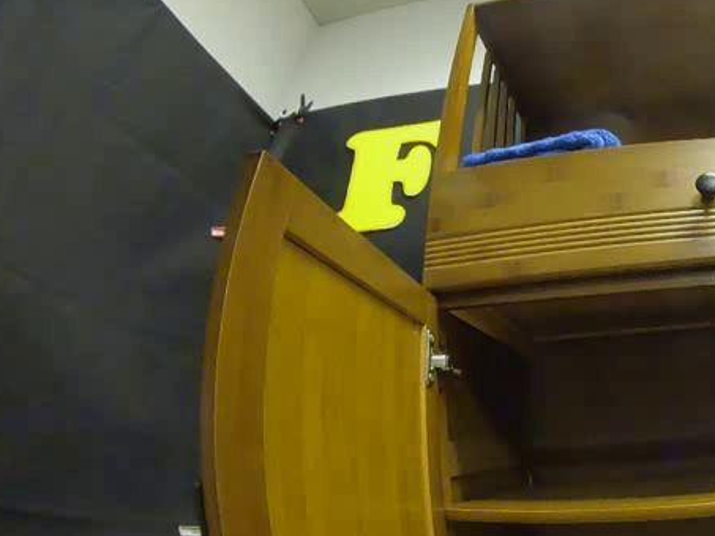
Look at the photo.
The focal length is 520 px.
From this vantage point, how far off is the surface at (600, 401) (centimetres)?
That's 68.7 cm.
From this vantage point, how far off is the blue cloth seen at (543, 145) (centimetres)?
That's 54.6 cm.
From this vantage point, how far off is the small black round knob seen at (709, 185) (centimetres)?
That's 36.5 cm.
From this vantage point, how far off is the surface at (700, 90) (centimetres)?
That's 72.4 cm.
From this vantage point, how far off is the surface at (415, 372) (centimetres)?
That's 44.9 cm.
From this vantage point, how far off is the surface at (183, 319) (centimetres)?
That's 103.4 cm.
